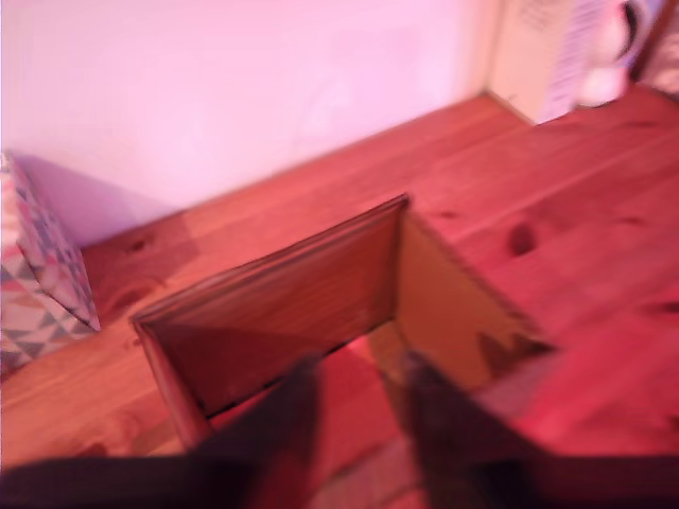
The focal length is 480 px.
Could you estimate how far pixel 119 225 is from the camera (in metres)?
0.553

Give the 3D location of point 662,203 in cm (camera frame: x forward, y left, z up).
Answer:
(56.3, -37.4, 6.5)

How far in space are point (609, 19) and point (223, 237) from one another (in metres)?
0.558

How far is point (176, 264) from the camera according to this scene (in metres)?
0.546

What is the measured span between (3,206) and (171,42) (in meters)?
0.203

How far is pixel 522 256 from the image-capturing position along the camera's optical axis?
521 mm

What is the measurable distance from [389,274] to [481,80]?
455 mm

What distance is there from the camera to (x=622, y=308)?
1.530ft

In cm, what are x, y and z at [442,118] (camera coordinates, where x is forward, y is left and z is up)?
(71.9, -15.0, 21.1)

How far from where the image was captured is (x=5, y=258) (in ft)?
1.199

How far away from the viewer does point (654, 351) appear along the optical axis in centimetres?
43.2

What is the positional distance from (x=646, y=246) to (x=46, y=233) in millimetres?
605

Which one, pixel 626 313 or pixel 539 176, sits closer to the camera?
pixel 626 313

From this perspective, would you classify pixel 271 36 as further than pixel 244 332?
Yes

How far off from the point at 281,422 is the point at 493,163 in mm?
605

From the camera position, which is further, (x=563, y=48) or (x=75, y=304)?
(x=563, y=48)

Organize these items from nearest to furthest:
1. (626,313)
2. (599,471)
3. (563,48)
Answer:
(599,471)
(626,313)
(563,48)

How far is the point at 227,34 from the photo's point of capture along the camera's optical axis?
18.39 inches

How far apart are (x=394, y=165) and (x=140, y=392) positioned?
411mm

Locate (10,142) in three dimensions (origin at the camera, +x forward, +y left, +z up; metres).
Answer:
(0.432, 0.299, 0.105)

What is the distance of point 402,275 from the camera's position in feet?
1.287

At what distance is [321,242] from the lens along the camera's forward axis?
330mm

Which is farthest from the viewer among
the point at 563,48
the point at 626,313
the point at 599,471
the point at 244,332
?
the point at 563,48
